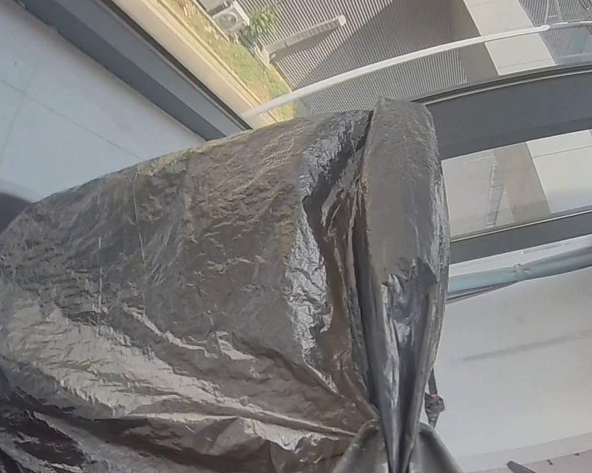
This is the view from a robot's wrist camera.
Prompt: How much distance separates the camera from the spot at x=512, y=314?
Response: Roughly 2.40 metres.

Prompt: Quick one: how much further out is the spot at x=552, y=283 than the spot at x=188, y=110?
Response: Roughly 1.59 metres.

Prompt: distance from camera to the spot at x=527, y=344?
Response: Roughly 2.23 metres.

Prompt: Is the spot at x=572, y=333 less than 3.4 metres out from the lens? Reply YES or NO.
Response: YES.

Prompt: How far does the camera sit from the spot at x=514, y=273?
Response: Roughly 2.31 metres.

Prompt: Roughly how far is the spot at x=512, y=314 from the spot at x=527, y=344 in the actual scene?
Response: Roughly 0.31 metres.

